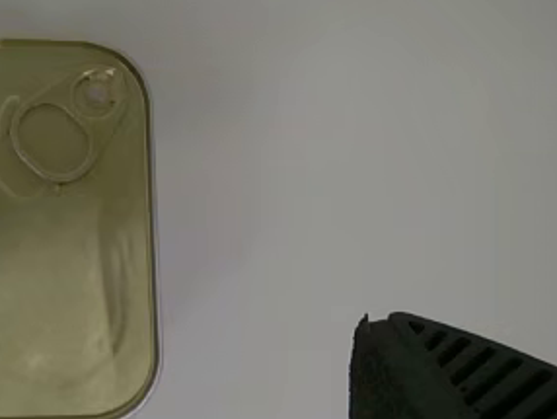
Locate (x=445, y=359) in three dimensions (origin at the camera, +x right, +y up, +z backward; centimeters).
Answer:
(2.2, -2.0, -10.6)

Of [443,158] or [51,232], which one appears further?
[443,158]

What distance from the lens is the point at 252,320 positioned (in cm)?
25.1

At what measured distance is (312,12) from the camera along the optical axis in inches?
10.80

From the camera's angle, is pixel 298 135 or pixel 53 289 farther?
pixel 298 135

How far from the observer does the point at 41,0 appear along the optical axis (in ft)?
0.806

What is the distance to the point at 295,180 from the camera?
0.263 m

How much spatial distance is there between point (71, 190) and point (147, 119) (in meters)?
0.027

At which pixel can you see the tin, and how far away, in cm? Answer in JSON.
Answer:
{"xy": [47, 271], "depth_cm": 19.0}

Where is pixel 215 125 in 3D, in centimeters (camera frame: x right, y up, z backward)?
(-2.1, 2.7, -25.7)

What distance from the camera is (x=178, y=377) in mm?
241

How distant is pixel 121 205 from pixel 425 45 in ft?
0.452

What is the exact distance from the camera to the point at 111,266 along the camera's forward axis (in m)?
0.195

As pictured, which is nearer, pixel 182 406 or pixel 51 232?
pixel 51 232

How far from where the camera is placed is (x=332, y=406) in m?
0.255

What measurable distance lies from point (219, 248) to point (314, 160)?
0.147 ft

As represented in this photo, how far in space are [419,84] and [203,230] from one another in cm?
9.3

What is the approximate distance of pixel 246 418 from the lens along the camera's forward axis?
9.68 inches
